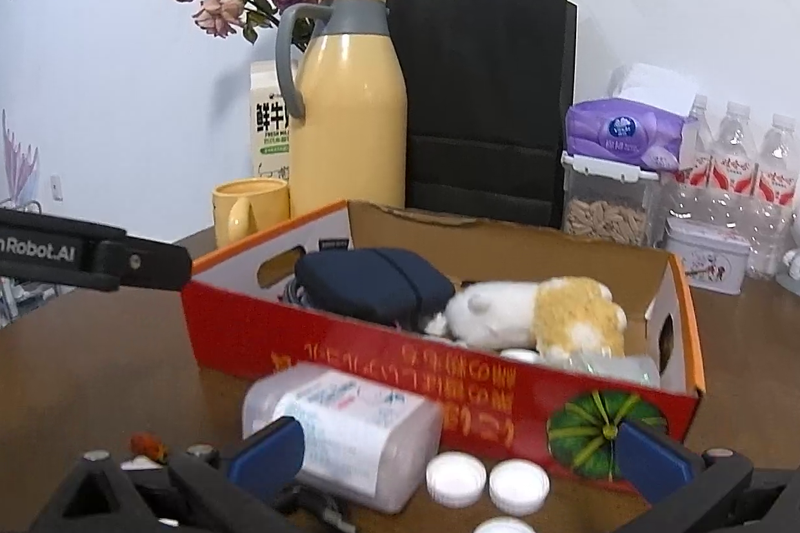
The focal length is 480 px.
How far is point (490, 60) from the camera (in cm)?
52.8
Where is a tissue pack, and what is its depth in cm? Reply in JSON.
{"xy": [609, 129], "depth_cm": 48.5}
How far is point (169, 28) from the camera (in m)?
0.785
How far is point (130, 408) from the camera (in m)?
0.262
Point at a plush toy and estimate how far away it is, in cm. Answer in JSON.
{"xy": [577, 315], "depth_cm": 28.7}
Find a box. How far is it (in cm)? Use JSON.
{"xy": [613, 199], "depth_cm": 52.0}
